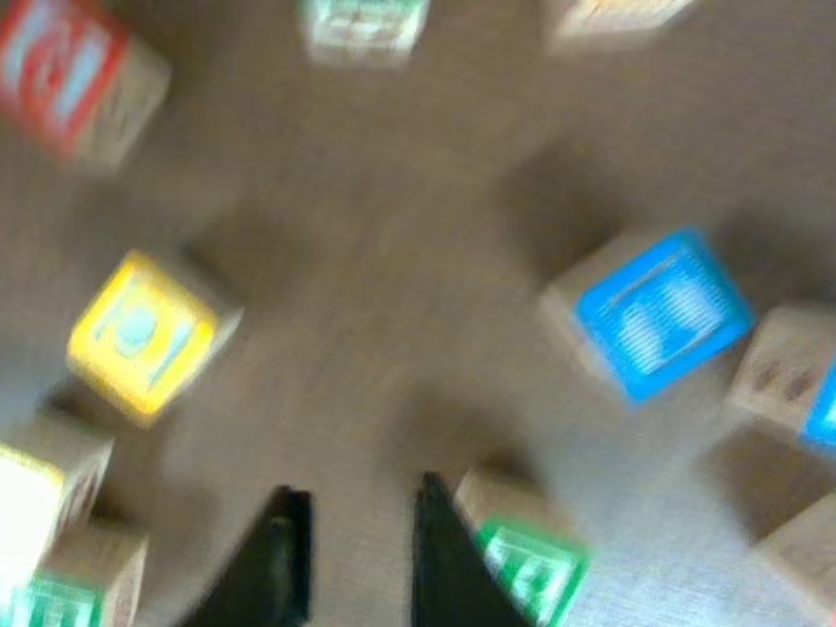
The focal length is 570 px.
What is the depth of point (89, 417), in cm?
18.2
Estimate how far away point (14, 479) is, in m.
0.154
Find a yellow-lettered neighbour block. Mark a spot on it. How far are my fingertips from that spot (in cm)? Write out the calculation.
Where the fingertips would meet: at (336, 514), depth ≈ 9.5 cm
Yellow-lettered neighbour block: at (157, 323), depth ≈ 14.6 cm
Ahead = object depth − fingertip depth = 14.6 − 9.5 = 5.1 cm
Right of the fingertips ≈ -4.7 cm
Down from the fingertips ≈ -3.2 cm
Straight-line distance = √(ahead² + right² + down²) = √(5.1² + (-4.7)² + (-3.2)²) = 7.6 cm
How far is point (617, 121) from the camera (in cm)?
16.0
